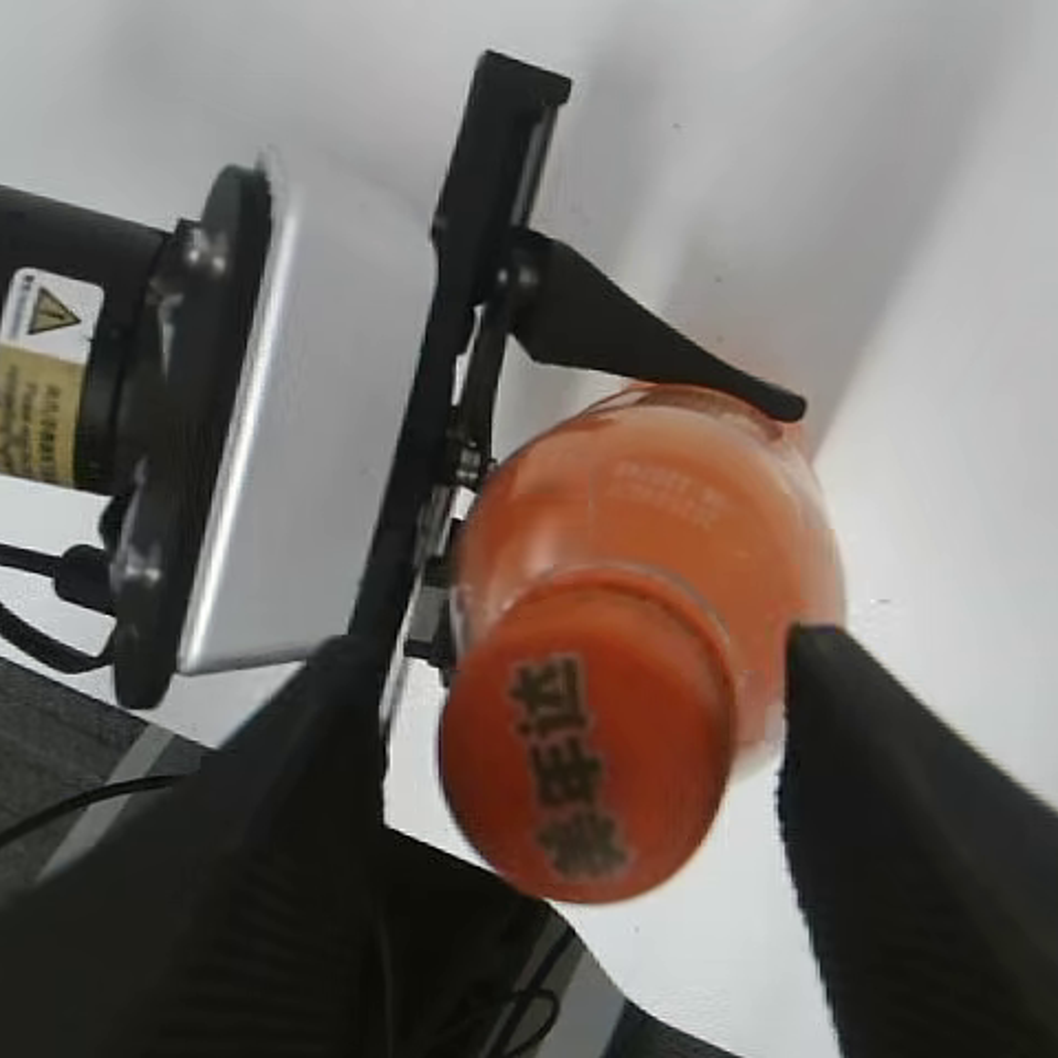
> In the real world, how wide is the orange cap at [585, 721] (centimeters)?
2.8cm
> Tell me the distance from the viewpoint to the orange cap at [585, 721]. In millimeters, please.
101mm
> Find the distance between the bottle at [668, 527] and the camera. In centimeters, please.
13.5cm
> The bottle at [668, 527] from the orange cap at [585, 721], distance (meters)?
0.039m
